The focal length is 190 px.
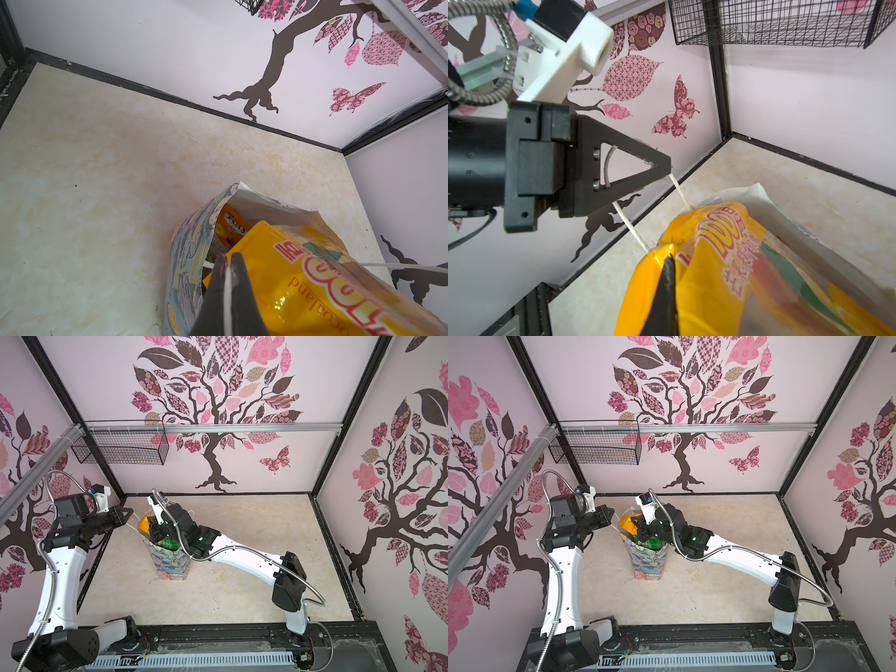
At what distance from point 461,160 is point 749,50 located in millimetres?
606

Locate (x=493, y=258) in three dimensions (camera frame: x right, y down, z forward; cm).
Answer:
(-39.1, 18.4, 42.7)

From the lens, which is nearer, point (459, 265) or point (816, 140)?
point (459, 265)

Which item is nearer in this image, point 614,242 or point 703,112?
point 614,242

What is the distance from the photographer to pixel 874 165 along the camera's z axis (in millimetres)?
432

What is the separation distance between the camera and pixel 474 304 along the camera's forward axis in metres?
0.440

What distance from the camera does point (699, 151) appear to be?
0.701 meters

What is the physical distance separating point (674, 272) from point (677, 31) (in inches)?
20.07

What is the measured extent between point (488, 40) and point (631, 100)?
0.260m

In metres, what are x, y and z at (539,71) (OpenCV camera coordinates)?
(-0.095, -0.066, 0.135)

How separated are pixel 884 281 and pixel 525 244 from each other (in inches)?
28.18

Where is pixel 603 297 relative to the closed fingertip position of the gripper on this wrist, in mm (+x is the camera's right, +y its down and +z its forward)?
(-155, 227, 344)

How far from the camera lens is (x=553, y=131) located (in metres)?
0.105

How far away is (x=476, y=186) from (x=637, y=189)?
9.5cm

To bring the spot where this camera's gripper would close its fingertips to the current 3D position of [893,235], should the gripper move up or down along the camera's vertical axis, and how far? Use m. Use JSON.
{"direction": "down", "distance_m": 0.073}

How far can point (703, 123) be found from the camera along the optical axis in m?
0.661

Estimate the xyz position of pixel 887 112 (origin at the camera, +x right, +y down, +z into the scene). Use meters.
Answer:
(0.435, -0.106, 0.369)

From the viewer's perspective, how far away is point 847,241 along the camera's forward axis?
0.369 meters

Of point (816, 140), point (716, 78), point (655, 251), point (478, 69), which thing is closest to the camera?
point (655, 251)

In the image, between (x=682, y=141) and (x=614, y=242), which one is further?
(x=682, y=141)

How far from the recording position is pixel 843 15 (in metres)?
0.332

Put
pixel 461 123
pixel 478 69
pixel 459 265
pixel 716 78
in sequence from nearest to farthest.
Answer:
pixel 461 123 → pixel 478 69 → pixel 459 265 → pixel 716 78

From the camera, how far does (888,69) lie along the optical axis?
335mm

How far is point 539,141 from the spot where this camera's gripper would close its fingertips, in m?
0.094

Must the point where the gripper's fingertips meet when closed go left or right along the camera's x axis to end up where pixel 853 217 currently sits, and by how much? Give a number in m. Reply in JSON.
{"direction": "right", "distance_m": 0.382}

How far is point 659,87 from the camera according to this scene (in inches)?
20.01

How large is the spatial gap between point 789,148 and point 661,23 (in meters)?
0.494
